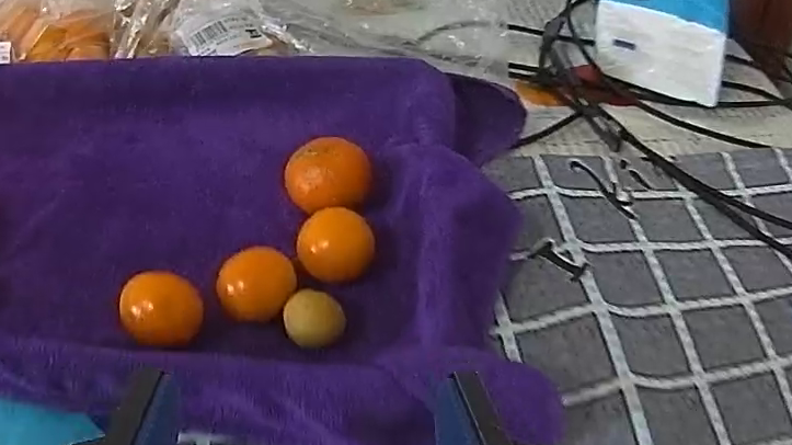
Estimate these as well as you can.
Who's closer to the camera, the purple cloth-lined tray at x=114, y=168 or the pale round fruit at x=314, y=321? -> The pale round fruit is closer to the camera.
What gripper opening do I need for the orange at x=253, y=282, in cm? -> The orange at x=253, y=282: about 3.1 centimetres.
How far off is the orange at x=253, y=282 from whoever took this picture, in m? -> Around 0.277 metres.
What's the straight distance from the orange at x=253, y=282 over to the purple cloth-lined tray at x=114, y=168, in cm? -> It's about 13.8 centimetres.
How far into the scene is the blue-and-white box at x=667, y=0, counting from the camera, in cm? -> I'd estimate 37.5 centimetres.
